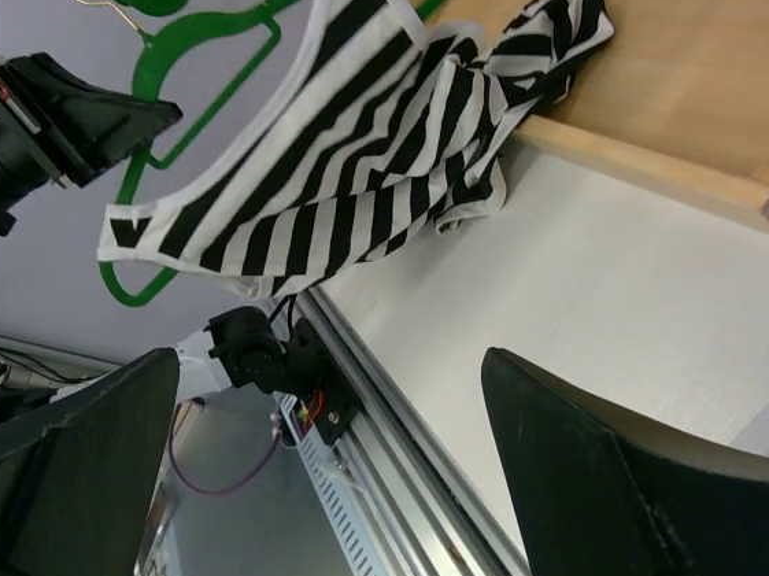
Input: Along the gripper's pointing direction, would the striped cloth @ x=374, y=144 lie beyond a 70 centimetres advance? Answer yes or no.
Output: no
Input: Where does the striped cloth @ x=374, y=144 sit laterally compared with the fingertips? Round it. Write numbers in words.
Output: right: four centimetres
